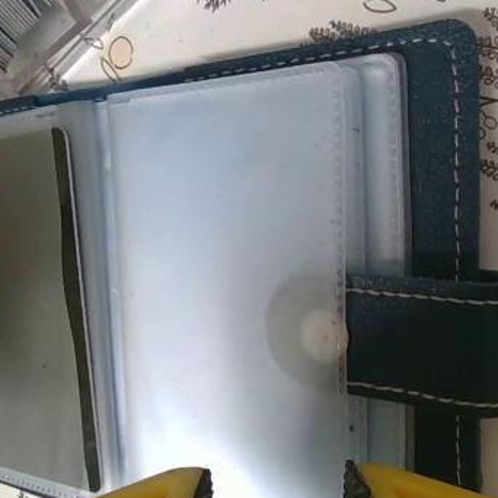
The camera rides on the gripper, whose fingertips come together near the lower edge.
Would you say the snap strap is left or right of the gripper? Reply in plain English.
Hmm, right.
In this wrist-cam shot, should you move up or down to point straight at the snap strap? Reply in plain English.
Up.
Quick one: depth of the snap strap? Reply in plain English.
Looks like 9 centimeters.
